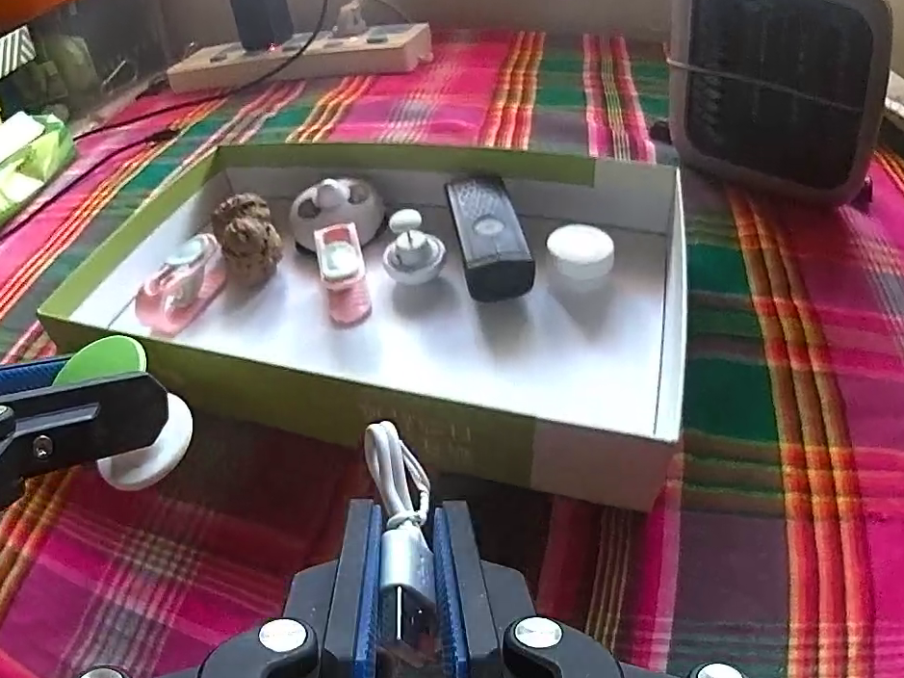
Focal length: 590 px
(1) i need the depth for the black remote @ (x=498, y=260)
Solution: 8 inches
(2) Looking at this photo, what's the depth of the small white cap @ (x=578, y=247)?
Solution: 9 inches
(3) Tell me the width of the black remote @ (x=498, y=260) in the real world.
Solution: 1 inch
